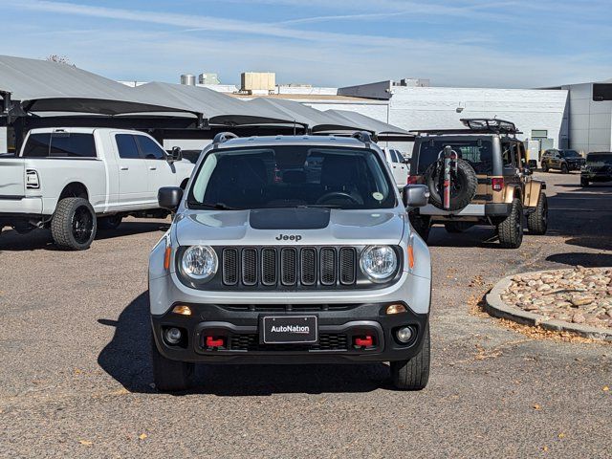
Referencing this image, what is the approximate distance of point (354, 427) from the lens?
561 cm

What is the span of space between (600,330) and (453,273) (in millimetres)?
4679

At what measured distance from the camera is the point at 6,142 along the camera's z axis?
2603cm

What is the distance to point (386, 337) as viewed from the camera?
5859 millimetres

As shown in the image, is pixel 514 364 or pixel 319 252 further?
pixel 514 364

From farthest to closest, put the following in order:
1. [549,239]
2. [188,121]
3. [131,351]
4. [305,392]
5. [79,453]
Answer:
1. [188,121]
2. [549,239]
3. [131,351]
4. [305,392]
5. [79,453]

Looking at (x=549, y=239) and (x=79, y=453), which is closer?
(x=79, y=453)

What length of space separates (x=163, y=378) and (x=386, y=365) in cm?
183

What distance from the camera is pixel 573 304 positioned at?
9.45 m

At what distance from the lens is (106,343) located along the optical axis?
26.5 feet

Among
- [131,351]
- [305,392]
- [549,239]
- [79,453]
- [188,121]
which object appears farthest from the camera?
[188,121]

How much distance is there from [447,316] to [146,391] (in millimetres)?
3906

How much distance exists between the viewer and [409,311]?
233 inches

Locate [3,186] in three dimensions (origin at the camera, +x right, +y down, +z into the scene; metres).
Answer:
(-4.55, -0.64, 14.27)

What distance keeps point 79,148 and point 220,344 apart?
11.0 meters

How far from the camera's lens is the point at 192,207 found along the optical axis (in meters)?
6.97

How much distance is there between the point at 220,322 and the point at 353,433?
1.05m

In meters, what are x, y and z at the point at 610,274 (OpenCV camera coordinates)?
(3.61, 0.54, 11.24)

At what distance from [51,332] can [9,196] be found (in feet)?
20.5

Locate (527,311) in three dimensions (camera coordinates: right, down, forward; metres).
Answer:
(2.14, 0.79, 9.20)

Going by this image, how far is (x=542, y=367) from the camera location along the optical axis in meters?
7.16

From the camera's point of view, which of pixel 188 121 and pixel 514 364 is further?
pixel 188 121

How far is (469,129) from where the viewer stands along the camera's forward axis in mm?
17594
